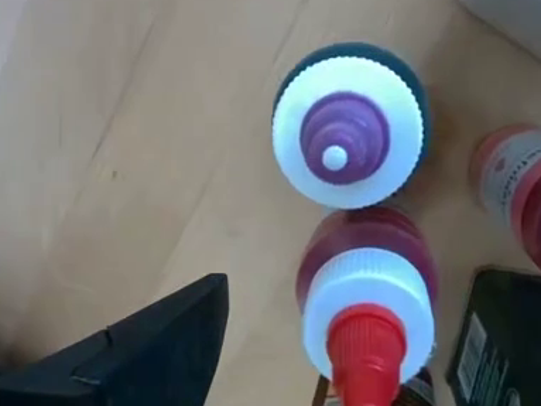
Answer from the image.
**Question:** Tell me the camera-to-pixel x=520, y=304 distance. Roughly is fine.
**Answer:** around 4 in

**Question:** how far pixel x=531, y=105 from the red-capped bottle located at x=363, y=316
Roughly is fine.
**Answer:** around 5 in

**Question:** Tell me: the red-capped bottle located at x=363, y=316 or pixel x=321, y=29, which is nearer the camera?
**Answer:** the red-capped bottle located at x=363, y=316

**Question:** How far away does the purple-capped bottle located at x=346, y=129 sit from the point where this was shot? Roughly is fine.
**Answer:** around 3 in

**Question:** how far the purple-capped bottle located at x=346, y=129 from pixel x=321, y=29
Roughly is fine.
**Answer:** around 4 in

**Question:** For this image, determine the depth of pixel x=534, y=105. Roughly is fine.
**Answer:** around 6 in

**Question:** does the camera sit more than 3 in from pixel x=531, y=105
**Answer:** yes

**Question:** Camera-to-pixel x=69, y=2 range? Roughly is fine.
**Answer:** around 7 in

